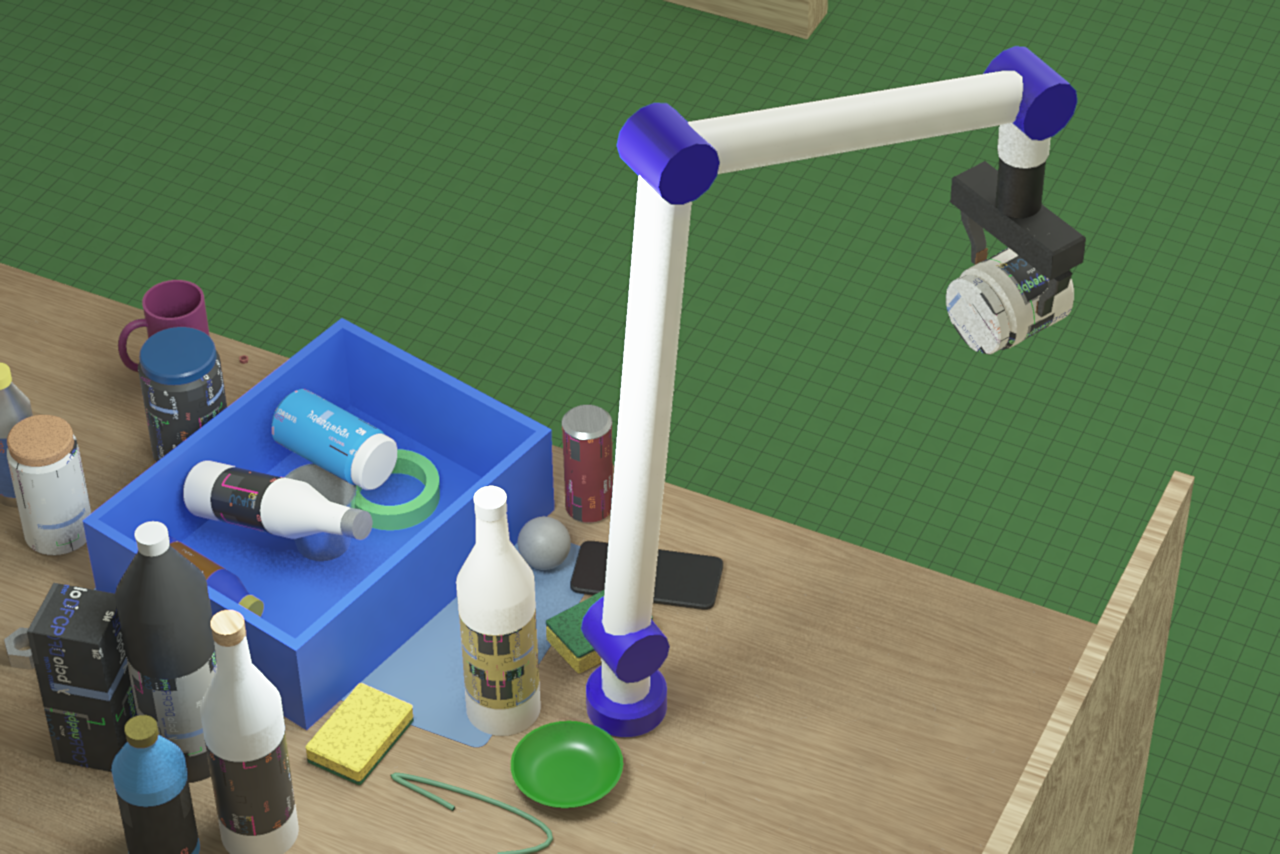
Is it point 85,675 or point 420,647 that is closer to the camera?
point 85,675

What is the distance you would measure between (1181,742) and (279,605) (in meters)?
1.415

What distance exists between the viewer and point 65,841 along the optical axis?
288.0 cm

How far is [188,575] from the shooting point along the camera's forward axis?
9.132ft

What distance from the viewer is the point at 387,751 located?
2954mm

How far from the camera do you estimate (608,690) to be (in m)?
2.955

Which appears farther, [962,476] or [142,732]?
[962,476]

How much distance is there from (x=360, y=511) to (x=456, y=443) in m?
0.272

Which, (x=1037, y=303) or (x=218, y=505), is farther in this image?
(x=218, y=505)

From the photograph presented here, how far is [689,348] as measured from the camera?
4.541 metres

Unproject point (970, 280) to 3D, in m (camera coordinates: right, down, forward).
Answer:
(0.325, -0.144, 2.887)

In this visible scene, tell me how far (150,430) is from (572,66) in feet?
6.568

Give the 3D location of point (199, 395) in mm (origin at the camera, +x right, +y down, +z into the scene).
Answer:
(-477, -34, 3173)

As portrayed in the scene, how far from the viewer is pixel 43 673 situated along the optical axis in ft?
9.384

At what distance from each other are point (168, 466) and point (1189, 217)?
2.203 metres

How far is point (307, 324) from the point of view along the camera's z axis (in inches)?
180.76

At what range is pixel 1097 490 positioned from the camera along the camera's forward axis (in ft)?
14.117
